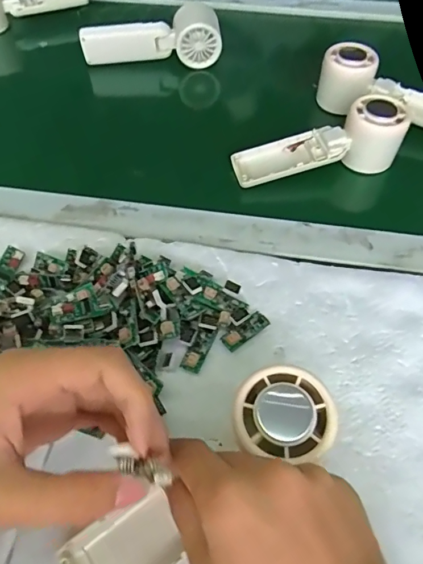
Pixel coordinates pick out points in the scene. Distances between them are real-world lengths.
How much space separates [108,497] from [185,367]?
124 mm

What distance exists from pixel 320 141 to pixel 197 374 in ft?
0.844

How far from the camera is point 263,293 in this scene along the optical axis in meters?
0.340

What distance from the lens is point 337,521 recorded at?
179 millimetres

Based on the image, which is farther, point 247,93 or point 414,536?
point 247,93

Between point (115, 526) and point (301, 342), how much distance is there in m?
0.167

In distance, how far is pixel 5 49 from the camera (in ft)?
2.070

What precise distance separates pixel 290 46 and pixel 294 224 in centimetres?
58.9

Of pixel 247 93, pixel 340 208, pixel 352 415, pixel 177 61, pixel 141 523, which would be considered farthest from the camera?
pixel 247 93

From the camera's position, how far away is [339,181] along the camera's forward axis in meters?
0.447

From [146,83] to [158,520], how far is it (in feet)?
1.657

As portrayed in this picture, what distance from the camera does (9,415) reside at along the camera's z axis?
18.7 centimetres

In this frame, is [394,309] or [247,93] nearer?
[394,309]

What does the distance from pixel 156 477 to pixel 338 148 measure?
334mm

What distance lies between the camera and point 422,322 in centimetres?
32.7

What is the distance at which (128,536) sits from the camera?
0.786 feet

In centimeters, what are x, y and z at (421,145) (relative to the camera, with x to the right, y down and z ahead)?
(21.9, -14.2, 45.8)

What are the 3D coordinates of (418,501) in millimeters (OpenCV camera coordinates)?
(123, 130, 261)

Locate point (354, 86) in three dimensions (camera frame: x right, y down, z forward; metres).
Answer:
(0.151, -0.207, 0.464)

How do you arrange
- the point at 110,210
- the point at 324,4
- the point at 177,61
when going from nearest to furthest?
the point at 110,210, the point at 177,61, the point at 324,4

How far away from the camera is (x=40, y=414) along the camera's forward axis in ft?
0.697

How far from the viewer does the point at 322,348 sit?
12.46 inches

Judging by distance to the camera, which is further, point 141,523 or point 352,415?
point 352,415
